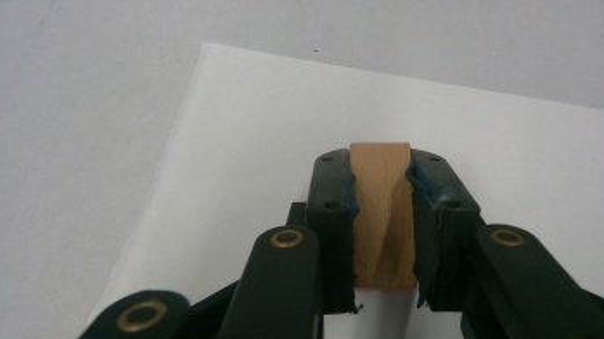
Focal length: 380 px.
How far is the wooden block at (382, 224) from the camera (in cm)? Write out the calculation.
Real span ≈ 3.9 cm
Edges: (378, 144), (386, 288)
Apparent span = √((386 - 378)² + (288 - 144)²) = 144 px
Depth = focal length · real span / apparent span = 380 · 3.9 / 144 = 10.3 cm
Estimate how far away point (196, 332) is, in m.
0.065
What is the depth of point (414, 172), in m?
0.100
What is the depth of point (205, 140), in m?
0.120
